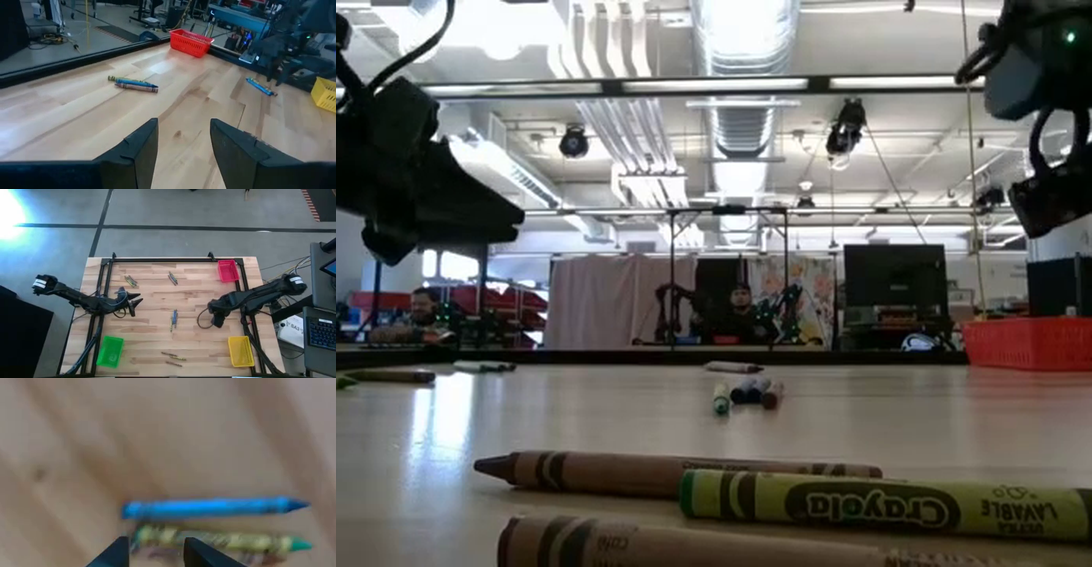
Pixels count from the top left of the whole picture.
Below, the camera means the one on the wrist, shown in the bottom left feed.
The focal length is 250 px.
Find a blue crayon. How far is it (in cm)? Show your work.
Pixel: (213, 507)
Opposite edges: (121, 511), (309, 504)
Size in the image = √((309 - 121)² + (511 - 504)²) = 188 px
True size ≈ 9.7 cm
Depth = focal length · true size / size in the image = 250 · 9.7 / 188 = 12.9 cm
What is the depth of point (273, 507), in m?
0.124
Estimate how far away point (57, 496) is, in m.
0.138
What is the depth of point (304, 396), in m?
0.111
